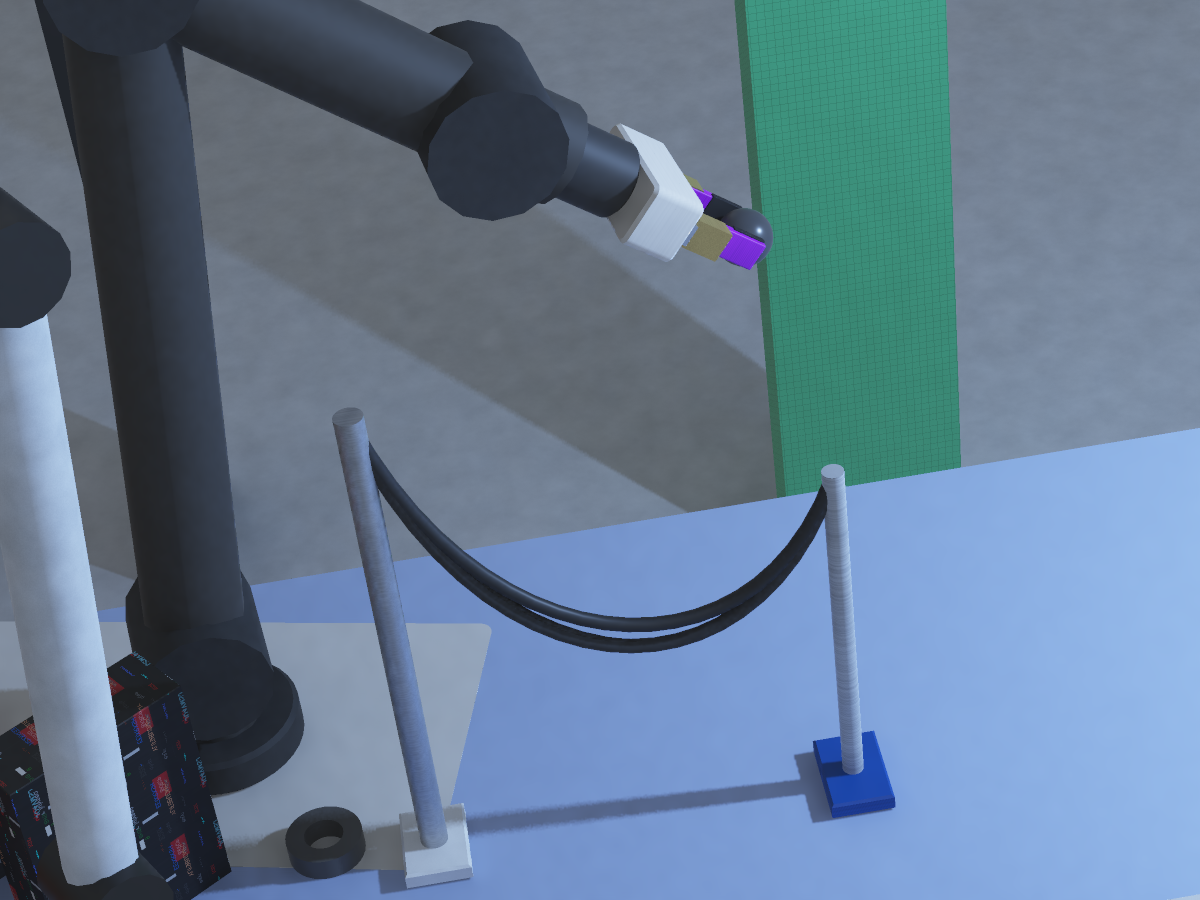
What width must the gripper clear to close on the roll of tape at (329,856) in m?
0.06m
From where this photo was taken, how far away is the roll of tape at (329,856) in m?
2.12m
